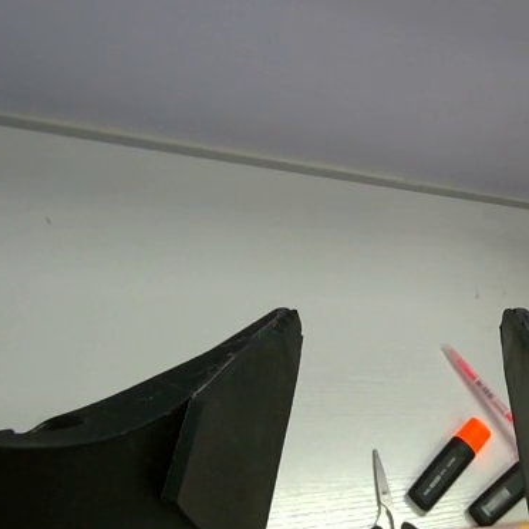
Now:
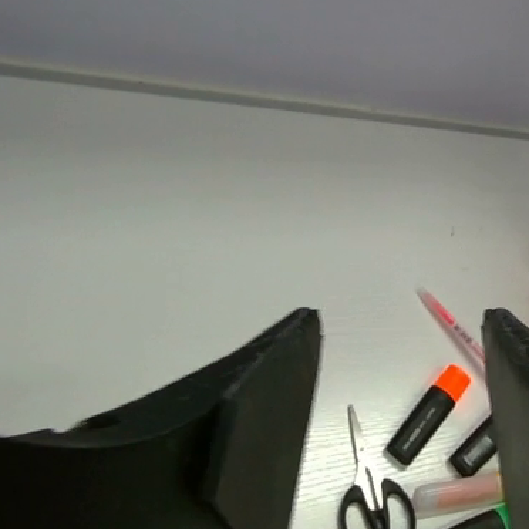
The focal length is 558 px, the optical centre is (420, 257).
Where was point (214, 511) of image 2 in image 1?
on the gripper
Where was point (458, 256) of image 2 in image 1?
[482, 317]
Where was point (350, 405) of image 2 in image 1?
[374, 450]
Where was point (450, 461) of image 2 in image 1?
[468, 511]
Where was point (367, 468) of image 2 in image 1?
[389, 511]
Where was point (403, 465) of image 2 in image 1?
[423, 511]
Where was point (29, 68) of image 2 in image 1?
[107, 134]
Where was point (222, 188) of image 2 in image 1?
[267, 243]
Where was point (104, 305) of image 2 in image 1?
[157, 341]
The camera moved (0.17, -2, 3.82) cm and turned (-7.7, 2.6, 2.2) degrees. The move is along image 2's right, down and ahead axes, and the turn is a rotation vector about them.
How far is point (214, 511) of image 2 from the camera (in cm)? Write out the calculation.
Match in image 1: it moves with the camera, so can't triangulate
Estimated depth ~ 7.4 cm
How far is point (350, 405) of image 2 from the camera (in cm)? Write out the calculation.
Match in image 1: (374, 450)
Lens distortion: small
With the camera's turn undone = (374, 450) rotated by (7.7, -2.6, -2.2) degrees = (356, 372)
Shift in y = 372 - 405 = -33 px
Pixels from centre = 372 - 257 = 115 px
Depth = (focal length * move down - pixels from centre * move ahead) / shift = (558 * (-2) - 115 * 3.82) / (-33) = (-1116 - 439.3) / (-33) = -1555.3 / (-33) = 47.1 cm
